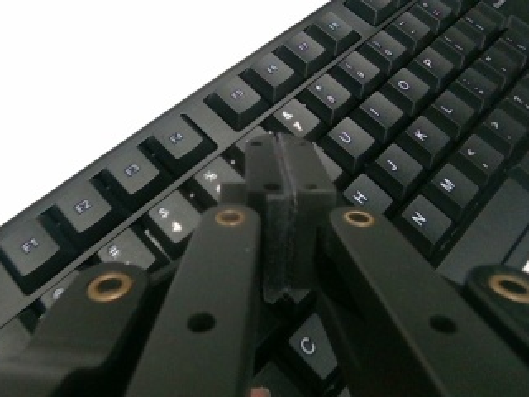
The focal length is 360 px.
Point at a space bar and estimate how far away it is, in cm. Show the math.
Pixel: (486, 242)
Edge pixels: (473, 224), (508, 251)
Apparent size = √((508 − 473)² + (251 − 224)²) = 44 px
Actual size ≈ 1.5 cm
Distance from the camera = focal length × actual size ÷ apparent size = 360 × 1.5 ÷ 44 = 12.3 cm
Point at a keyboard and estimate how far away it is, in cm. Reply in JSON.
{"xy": [438, 93], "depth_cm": 14.7}
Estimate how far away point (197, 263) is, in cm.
6.4
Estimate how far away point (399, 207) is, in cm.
12.6
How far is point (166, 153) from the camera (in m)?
0.122
